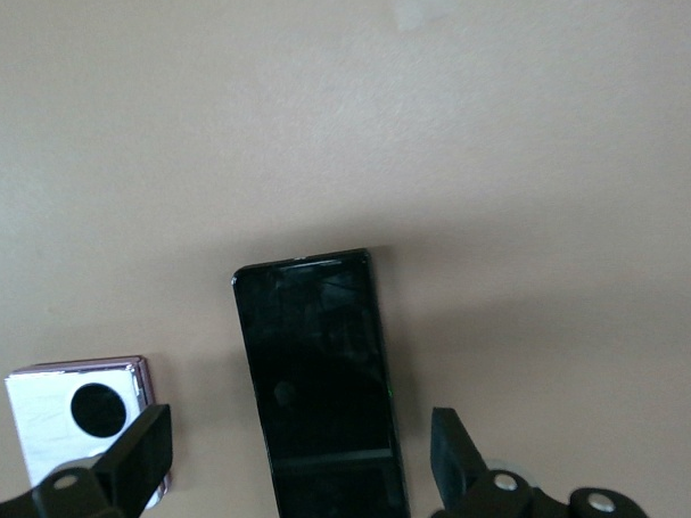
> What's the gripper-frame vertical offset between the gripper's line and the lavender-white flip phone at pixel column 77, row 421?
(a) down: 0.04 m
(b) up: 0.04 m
(a) down: 0.04 m
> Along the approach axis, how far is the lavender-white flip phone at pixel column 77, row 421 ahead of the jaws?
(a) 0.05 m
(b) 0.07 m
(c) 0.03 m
(b) 0.07 m
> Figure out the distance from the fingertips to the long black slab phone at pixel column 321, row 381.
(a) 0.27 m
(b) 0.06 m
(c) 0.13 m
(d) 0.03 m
(b) 0.06 m
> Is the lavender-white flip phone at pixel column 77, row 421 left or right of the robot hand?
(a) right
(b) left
(b) left
